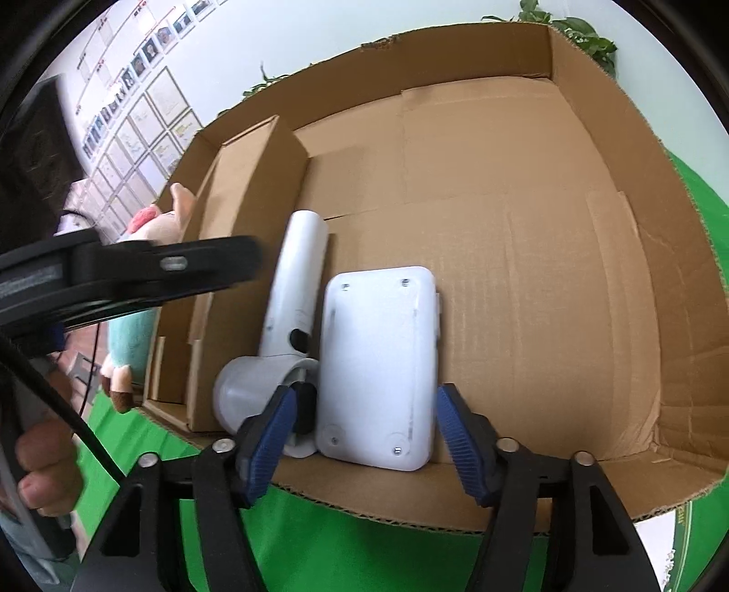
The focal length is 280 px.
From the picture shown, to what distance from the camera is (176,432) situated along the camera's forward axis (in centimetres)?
14.3

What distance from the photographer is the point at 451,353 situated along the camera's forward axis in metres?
0.148

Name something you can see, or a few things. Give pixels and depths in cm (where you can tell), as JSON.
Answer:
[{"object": "box", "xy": [638, 228]}, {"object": "hair dryer", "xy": [292, 301], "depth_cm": 16.7}]

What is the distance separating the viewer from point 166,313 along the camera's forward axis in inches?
7.49

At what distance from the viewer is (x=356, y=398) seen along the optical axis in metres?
0.145

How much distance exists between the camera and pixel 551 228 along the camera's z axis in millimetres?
142

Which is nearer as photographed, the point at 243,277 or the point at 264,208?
the point at 243,277

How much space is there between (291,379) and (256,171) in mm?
168

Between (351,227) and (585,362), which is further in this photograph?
(351,227)

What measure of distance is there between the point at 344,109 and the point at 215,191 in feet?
0.594

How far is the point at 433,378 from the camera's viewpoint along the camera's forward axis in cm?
13.9

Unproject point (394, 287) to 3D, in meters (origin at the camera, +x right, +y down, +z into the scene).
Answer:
(0.016, -0.017, 0.156)

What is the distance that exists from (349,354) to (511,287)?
0.099 meters

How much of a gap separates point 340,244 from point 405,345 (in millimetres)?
98

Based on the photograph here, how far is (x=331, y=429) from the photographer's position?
14.6cm

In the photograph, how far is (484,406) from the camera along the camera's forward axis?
5.28 inches

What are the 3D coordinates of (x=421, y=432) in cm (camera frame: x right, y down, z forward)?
(2.8, 5.6, 12.9)

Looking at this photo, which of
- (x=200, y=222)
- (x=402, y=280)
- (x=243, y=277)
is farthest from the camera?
(x=200, y=222)
